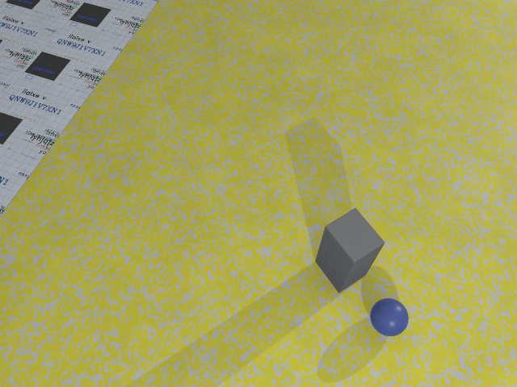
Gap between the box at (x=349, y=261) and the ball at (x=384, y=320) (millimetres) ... 33 mm
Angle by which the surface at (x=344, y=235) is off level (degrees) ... 0 deg
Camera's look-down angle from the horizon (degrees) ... 60 deg
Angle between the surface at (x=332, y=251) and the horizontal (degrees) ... 90 deg
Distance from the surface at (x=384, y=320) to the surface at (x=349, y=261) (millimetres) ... 81 mm
